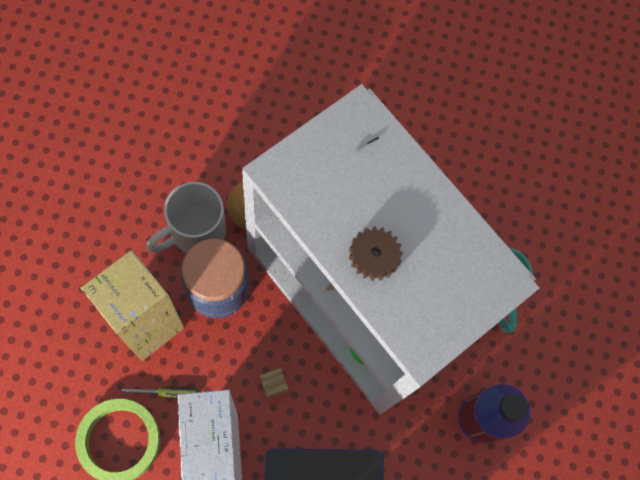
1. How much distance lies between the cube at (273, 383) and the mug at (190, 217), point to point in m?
0.251
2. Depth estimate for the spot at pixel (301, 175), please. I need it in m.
0.854
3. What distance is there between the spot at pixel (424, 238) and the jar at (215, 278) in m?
0.286
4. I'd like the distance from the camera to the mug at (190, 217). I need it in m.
1.134
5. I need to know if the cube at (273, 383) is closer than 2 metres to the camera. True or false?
True
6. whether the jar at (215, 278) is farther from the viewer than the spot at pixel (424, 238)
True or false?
True
